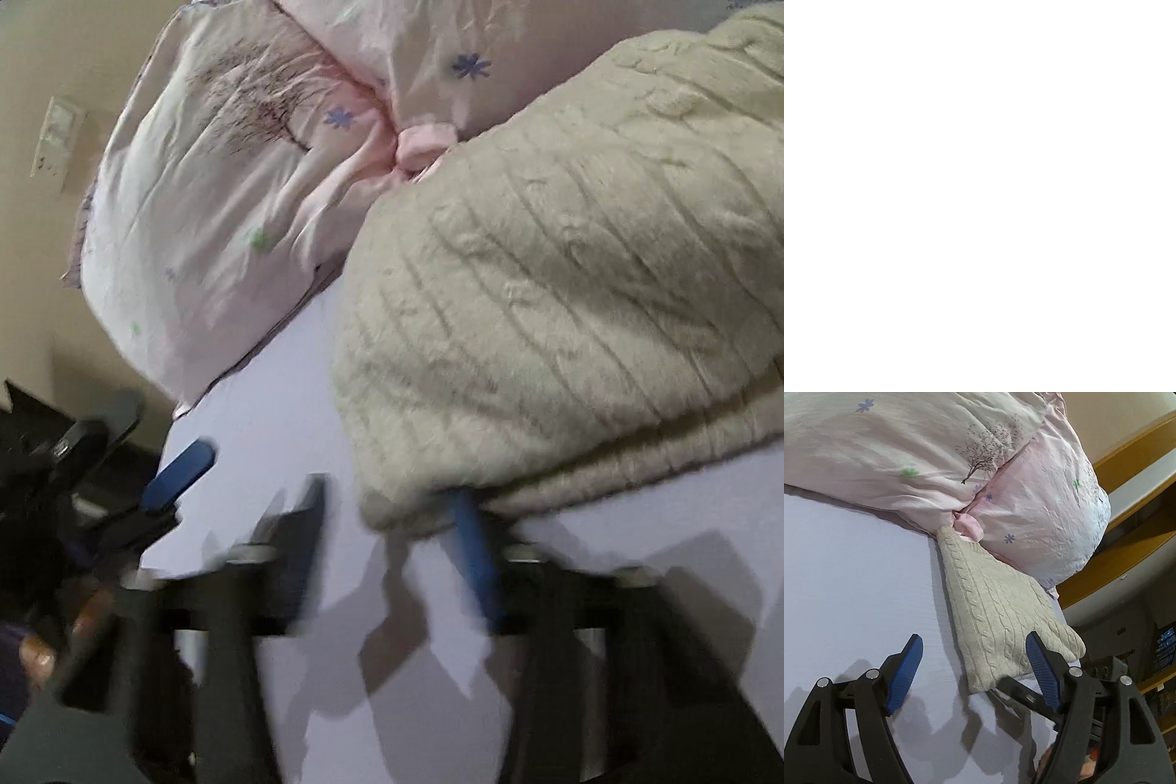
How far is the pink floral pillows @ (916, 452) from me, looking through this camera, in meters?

0.175m.

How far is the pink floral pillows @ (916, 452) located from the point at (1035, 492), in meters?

0.226m.

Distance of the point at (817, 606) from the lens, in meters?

0.112m.

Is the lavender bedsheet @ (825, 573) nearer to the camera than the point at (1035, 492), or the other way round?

The lavender bedsheet @ (825, 573).

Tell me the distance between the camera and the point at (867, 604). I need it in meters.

0.154m.

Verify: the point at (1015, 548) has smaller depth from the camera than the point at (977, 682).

No.

